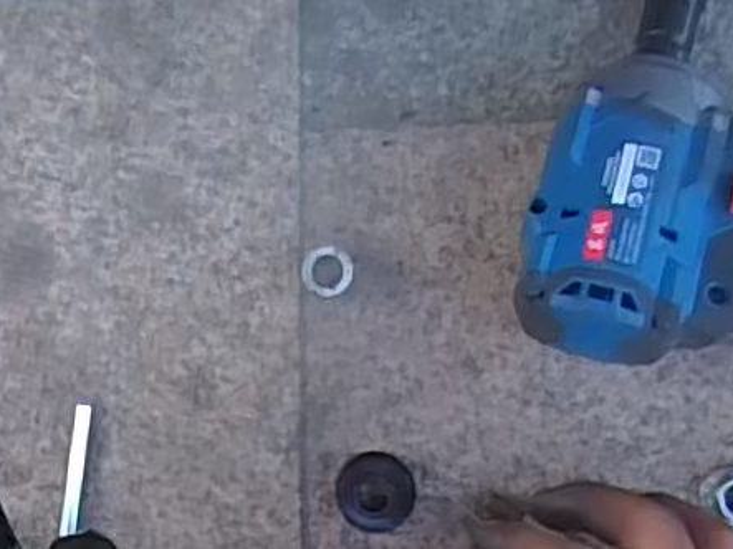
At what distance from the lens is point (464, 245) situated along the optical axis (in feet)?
1.361

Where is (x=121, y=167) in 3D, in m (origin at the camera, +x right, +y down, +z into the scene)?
(-0.101, -0.044, 0.424)

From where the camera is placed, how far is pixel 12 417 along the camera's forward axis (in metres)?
0.418

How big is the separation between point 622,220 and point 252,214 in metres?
0.152

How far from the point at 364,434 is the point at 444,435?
31mm

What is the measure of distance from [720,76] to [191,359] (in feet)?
0.783

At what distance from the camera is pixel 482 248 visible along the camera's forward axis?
0.414 metres

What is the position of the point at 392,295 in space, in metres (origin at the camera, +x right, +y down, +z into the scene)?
(0.011, 0.008, 0.414)

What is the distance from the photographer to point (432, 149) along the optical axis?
0.419 m

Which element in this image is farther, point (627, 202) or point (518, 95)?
point (518, 95)

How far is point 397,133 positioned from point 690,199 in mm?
123

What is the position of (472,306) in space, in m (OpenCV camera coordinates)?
(0.042, 0.013, 0.412)

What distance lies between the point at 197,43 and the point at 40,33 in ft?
0.222

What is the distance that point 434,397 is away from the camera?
0.410m

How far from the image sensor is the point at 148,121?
0.424 m

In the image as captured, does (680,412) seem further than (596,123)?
Yes

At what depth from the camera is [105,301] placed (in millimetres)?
419

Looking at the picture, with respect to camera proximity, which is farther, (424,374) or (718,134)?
(424,374)

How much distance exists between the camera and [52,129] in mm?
427

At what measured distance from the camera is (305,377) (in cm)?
41.4

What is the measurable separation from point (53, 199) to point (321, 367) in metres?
0.132
